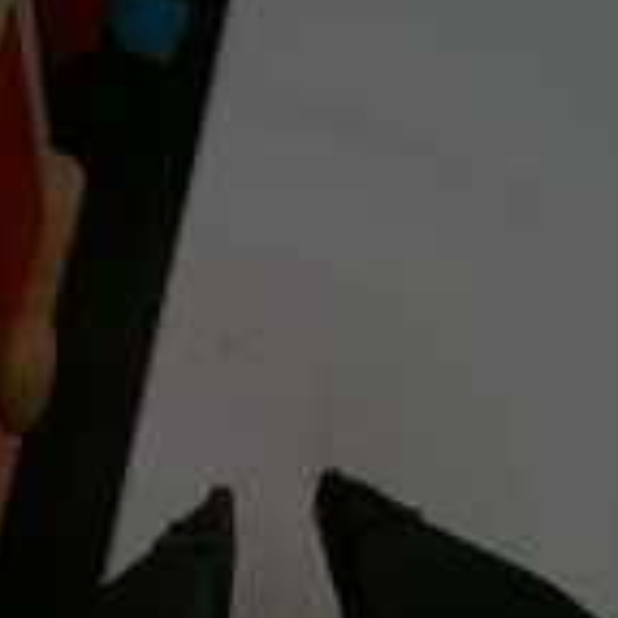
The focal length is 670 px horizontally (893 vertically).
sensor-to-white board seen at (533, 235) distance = 25.0 cm
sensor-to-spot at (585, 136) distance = 27.1 cm
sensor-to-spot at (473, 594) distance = 8.8 cm
